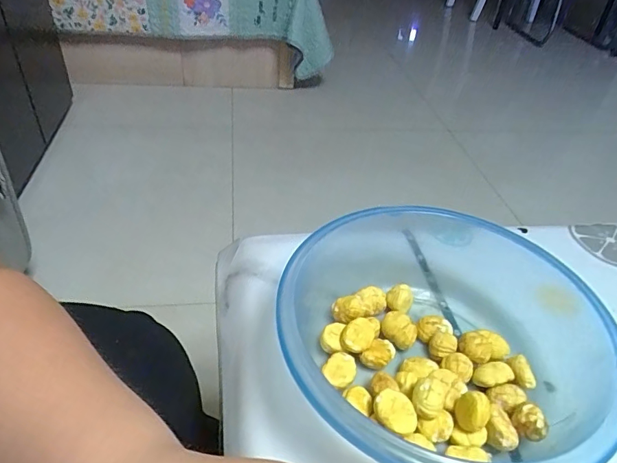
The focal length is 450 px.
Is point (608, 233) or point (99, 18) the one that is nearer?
point (608, 233)

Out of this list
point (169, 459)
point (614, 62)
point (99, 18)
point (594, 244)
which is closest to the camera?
point (169, 459)

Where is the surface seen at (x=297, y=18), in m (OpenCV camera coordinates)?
(-0.041, -0.823, 1.751)

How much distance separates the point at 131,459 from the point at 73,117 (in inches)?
68.26

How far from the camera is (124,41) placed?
1.687m

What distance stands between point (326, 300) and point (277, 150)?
1.392 meters

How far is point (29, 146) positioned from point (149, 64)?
63.2cm

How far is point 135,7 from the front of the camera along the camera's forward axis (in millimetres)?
1632

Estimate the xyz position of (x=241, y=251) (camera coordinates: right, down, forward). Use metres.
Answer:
(-0.066, 0.020, 0.449)

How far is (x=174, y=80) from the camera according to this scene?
5.893ft

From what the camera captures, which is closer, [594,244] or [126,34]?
[594,244]

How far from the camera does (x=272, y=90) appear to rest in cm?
192.3

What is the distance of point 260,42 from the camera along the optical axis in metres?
1.807

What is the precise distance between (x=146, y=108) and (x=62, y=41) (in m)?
0.337

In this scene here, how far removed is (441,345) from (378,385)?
0.218 ft

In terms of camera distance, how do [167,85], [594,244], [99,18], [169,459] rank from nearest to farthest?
1. [169,459]
2. [594,244]
3. [99,18]
4. [167,85]

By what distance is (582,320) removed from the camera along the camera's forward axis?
0.324m

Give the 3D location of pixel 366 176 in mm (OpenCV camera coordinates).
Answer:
(210, -197, 1638)

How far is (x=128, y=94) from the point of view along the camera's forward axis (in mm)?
1727

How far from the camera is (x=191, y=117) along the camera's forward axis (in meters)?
1.744

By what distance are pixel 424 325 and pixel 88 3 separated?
5.681 ft

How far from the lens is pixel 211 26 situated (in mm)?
1725

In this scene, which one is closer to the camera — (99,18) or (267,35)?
(99,18)
